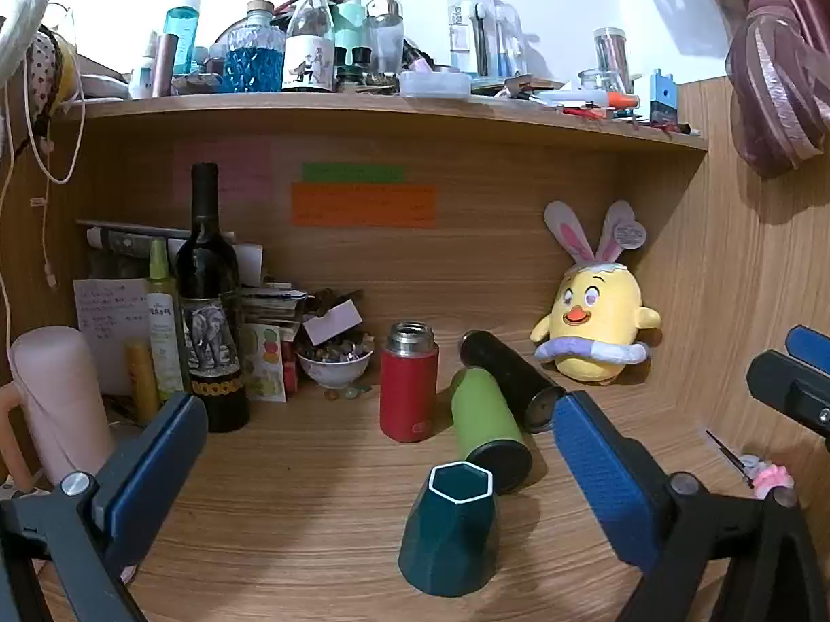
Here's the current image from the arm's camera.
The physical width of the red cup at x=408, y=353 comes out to 2.3 inches.
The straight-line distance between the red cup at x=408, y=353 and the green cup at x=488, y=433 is 4.5 inches.
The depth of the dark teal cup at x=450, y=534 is 8.8 inches.
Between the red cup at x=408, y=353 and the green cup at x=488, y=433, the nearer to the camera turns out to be the green cup.
